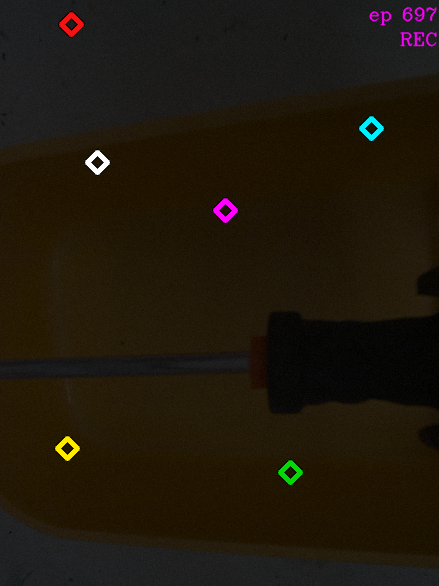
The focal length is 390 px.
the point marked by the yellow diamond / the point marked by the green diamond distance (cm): 11.5
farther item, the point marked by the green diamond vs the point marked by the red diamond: point marked by the red diamond
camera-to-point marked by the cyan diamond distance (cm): 14.6
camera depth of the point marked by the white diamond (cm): 16.1
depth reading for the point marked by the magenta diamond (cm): 20.3
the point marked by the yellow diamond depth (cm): 20.2
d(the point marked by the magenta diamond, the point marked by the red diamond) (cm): 12.0
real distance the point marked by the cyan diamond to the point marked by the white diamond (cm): 9.5
